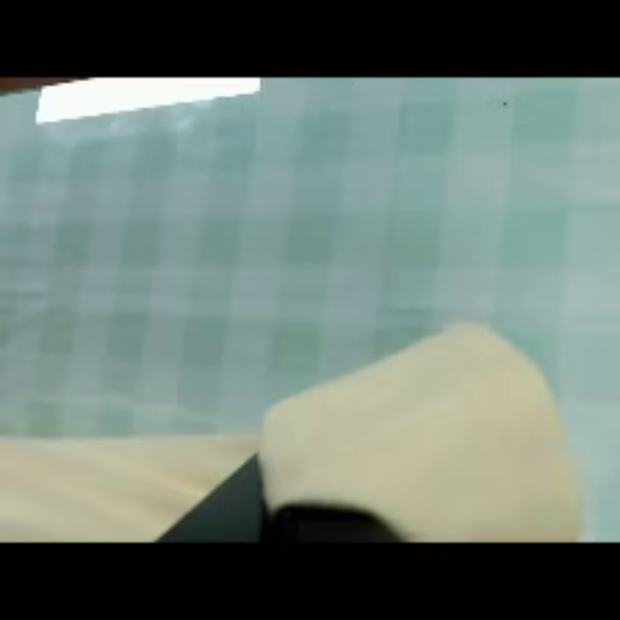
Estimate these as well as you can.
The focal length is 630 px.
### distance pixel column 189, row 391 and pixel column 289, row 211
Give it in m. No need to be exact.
0.16 m

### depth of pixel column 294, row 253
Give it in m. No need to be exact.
0.49 m

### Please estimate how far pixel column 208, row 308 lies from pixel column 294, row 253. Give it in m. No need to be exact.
0.08 m

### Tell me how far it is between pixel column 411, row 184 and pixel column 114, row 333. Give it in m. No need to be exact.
0.27 m

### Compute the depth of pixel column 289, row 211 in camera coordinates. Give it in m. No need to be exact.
0.50 m

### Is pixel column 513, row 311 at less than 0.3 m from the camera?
No

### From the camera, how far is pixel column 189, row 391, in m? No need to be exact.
0.51 m

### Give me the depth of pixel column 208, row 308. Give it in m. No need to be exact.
0.51 m

